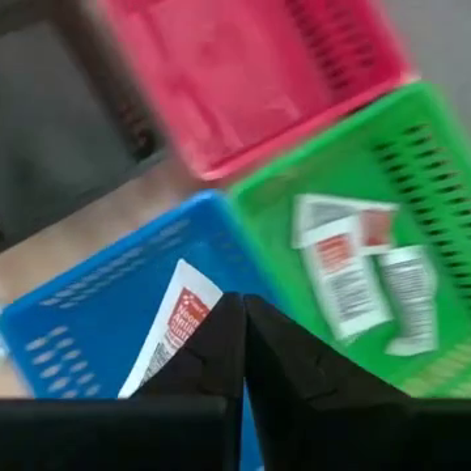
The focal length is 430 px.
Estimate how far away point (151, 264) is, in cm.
23.5
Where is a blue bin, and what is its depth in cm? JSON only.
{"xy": [75, 327], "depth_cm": 23.0}
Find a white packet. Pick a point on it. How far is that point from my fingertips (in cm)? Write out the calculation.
Where the fingertips would meet: at (241, 309), depth ≈ 10.9 cm
White packet: at (348, 292), depth ≈ 23.4 cm
Forward = object depth − fingertip depth = 23.4 − 10.9 = 12.5 cm
Right of the fingertips ≈ 7.1 cm
Down from the fingertips ≈ 1.2 cm
Distance = √(forward² + right² + down²) = √(12.5² + 7.1² + 1.2²) = 14.4 cm
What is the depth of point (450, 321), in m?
0.243
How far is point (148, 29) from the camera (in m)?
0.246
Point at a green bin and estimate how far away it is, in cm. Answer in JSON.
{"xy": [394, 156], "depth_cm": 23.3}
